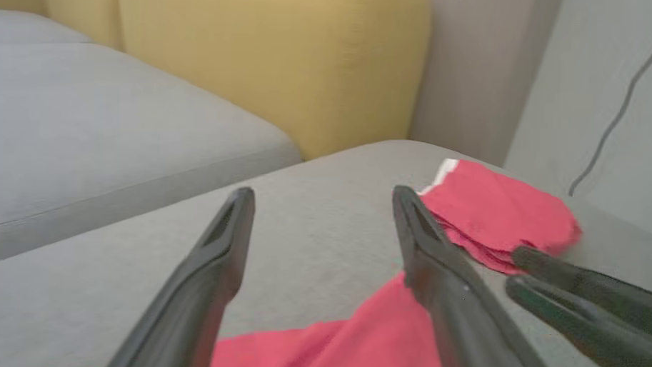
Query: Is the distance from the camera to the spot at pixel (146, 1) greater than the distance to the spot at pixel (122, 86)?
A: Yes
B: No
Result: A
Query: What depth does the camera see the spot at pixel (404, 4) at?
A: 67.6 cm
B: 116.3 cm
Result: A
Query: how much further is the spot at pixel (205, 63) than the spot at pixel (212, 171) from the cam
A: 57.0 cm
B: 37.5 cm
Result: B
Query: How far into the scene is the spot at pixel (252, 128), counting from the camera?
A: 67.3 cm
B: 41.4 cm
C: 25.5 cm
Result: A
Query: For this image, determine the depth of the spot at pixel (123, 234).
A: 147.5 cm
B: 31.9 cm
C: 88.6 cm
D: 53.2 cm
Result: B
